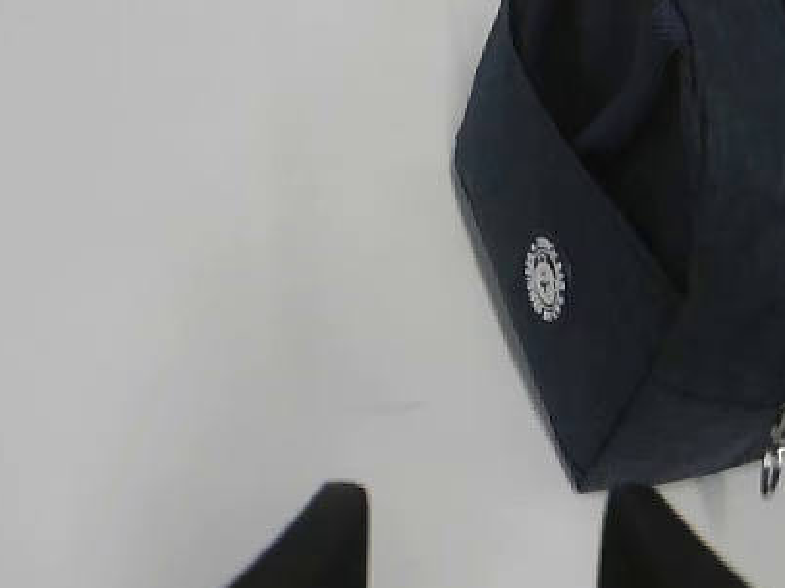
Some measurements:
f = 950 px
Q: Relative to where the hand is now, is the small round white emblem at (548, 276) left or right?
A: right
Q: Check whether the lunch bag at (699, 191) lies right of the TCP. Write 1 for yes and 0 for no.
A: 1
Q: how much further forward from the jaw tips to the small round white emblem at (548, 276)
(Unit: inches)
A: 10 in
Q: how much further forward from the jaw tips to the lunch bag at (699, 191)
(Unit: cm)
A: 16 cm
